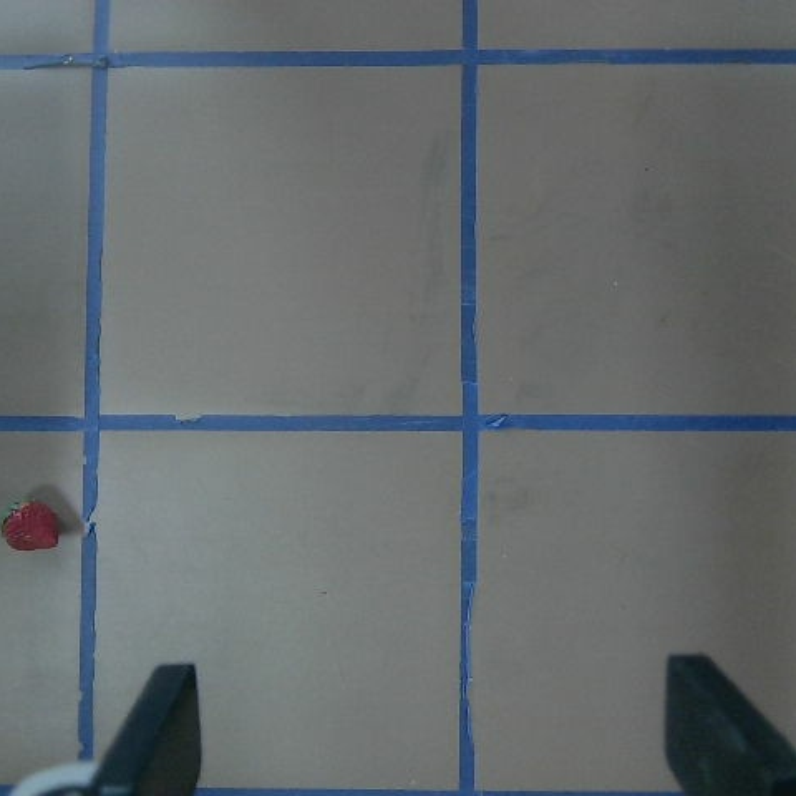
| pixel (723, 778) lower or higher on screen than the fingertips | Lower. |
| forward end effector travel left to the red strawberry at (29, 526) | 11.9 in. |
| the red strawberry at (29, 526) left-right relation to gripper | Left. |
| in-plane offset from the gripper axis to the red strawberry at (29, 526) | 8.8 in left and 2.0 in down. |
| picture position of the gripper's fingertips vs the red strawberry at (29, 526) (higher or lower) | Lower. |
